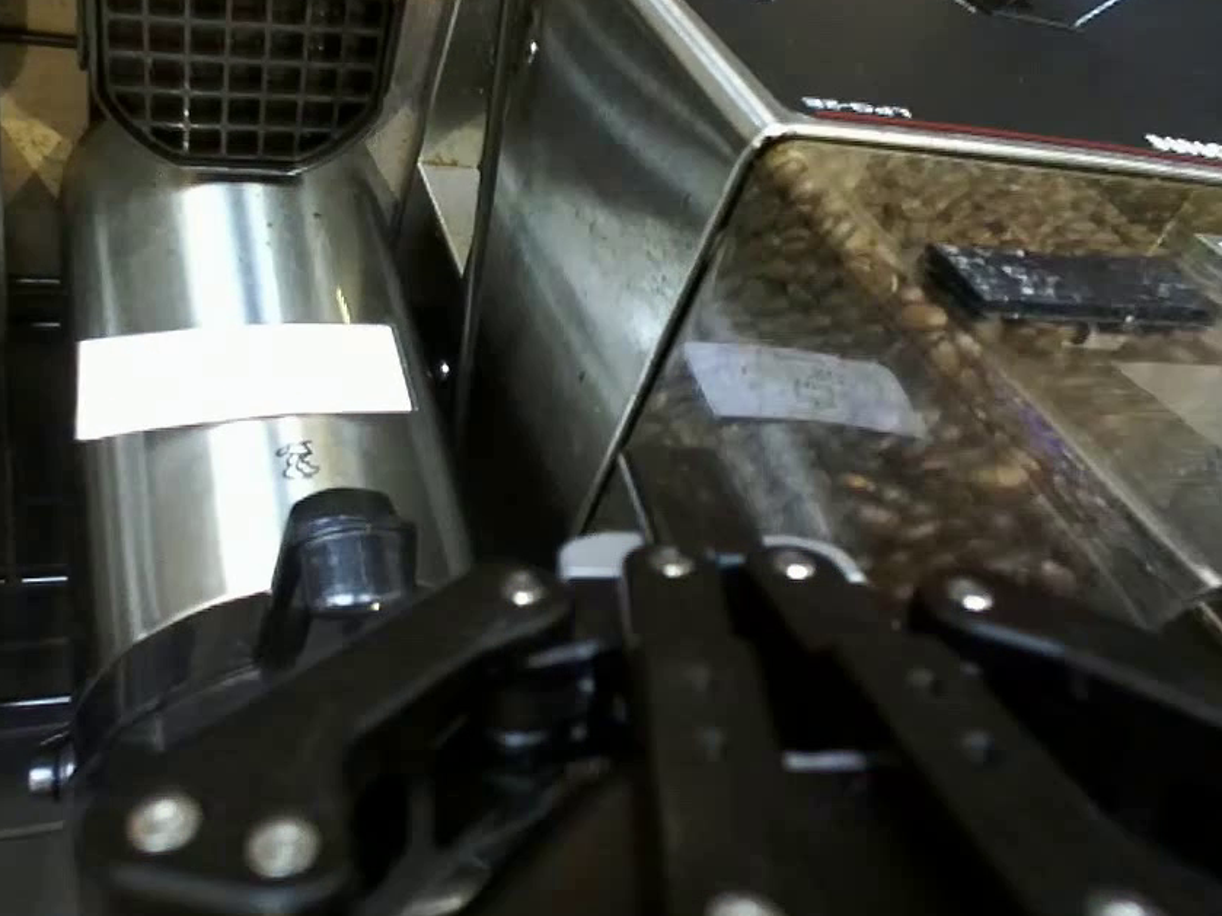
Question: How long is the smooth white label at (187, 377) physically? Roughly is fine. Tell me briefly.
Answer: Measured along its longest side, the smooth white label at (187, 377) is about 10 centimeters.

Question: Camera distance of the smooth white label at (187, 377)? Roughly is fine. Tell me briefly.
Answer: From the lens, the smooth white label at (187, 377) is about 34 centimeters away.

